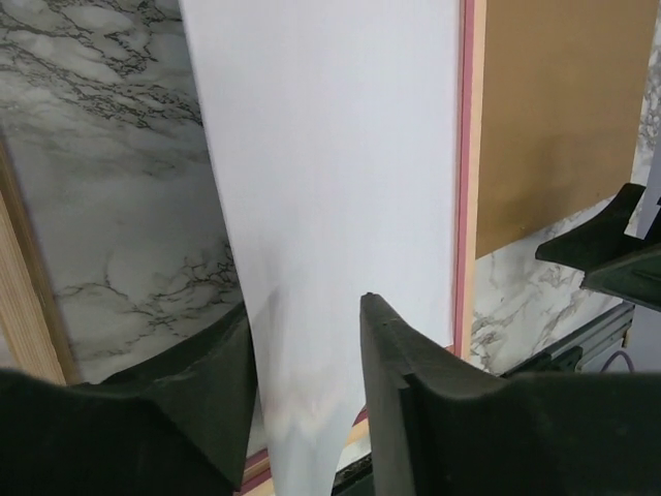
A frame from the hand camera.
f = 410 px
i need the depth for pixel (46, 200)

around 18.6 cm

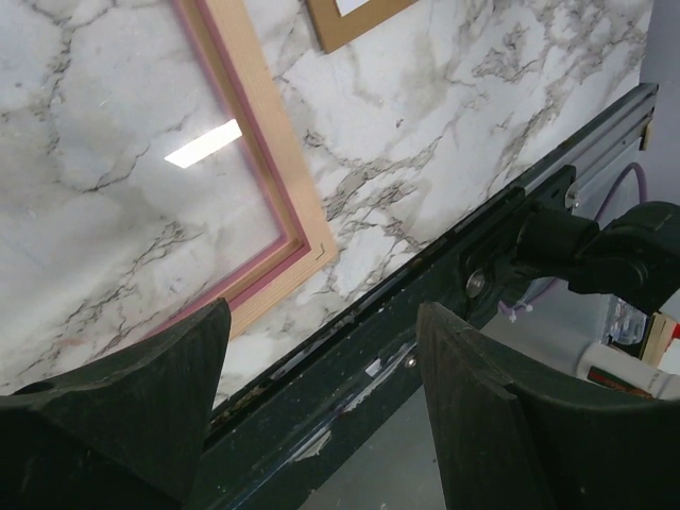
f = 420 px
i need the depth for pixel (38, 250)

around 16.6 cm

